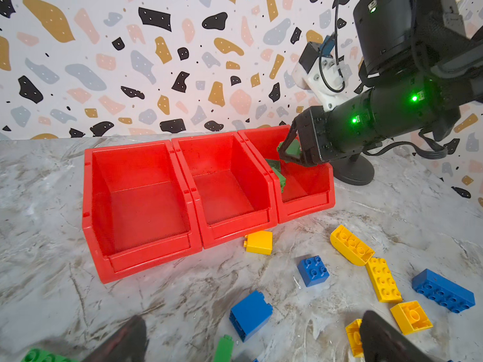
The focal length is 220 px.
1. Which way should a virtual pan shift the view, left or right, so that the yellow brick at pixel 386,289 drifts toward the centre?
right
2. If a marble started at the blue lego at pixel 429,284 and rolled straight toward the right edge of the photo, would it cross the photo's centre line?
no
